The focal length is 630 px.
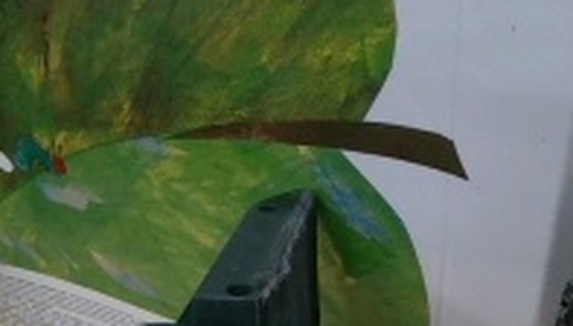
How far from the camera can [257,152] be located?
0.097 metres

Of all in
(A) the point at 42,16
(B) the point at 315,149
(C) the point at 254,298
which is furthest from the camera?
(A) the point at 42,16

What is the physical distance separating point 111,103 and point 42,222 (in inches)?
2.19

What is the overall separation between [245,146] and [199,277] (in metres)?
0.039

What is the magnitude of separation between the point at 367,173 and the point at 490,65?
2.4cm

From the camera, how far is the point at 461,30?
0.071 meters

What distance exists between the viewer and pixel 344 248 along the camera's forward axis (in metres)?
0.094

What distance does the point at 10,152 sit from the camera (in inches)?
5.70

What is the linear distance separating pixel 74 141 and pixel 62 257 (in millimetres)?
44

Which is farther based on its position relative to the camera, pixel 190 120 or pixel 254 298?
pixel 190 120

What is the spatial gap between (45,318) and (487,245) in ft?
0.475

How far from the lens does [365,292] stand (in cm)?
9.5

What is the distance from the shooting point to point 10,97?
0.433ft

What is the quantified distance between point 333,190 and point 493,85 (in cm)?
3.0

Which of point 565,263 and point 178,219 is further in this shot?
point 178,219

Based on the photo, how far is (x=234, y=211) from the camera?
105 mm

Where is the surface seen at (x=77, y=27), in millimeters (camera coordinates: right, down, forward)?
(-32, -21, 109)

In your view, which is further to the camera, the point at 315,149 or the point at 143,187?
the point at 143,187

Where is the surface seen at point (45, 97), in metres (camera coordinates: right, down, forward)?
(-0.042, -0.011, 0.124)

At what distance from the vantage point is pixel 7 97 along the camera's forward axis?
13.2 cm

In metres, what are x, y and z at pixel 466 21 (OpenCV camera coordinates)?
(0.020, -0.016, 0.070)

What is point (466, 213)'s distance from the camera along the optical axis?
0.079 m

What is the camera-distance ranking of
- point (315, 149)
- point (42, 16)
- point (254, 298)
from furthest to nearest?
point (42, 16) > point (315, 149) > point (254, 298)
